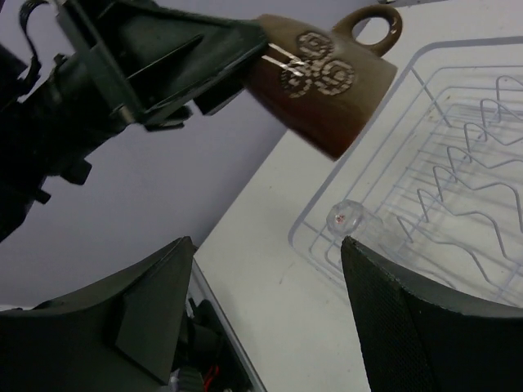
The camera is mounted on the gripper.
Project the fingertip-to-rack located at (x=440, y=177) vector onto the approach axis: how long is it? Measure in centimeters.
approx. 21.3 centimeters
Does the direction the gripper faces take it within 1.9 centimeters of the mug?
no
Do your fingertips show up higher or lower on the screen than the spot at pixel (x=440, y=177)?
lower
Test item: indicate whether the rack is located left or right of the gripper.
right
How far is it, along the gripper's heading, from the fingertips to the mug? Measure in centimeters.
approx. 8.1 centimeters
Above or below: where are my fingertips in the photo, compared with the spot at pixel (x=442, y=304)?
above
